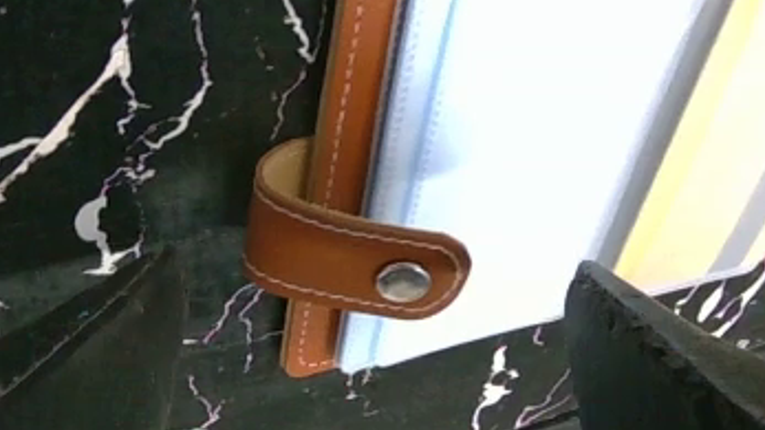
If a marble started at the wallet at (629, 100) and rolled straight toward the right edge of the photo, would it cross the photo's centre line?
No
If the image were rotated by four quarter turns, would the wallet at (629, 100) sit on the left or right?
Right
